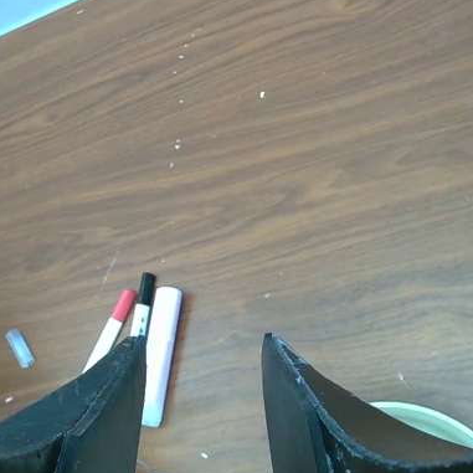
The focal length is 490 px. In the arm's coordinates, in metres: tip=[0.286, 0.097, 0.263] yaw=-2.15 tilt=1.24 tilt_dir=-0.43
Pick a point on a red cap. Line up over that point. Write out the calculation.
Red cap: pixel (126, 302)
Going straight down, the gripper lands at: (334, 411)
Offset right in the image ≈ -0.177 m
Offset up in the image ≈ 0.102 m
Image right, in the arm's axes = (cos(yaw), sin(yaw)) = (cos(-2.15), sin(-2.15)) = (-0.547, -0.837)
Image up, in the arm's axes = (-sin(yaw), cos(yaw)) = (0.837, -0.547)
Move = offset right · image right + offset up · image up = -0.177 · (-0.547, -0.837) + 0.102 · (0.837, -0.547) = (0.182, 0.092) m
New position = tip + move = (0.286, 0.097) + (0.182, 0.092) = (0.468, 0.189) m
Length of the move = √(0.182² + 0.092²) = 0.204 m
Lined up before the move (within 0.02 m)? 0.204 ≥ 0.02, so no
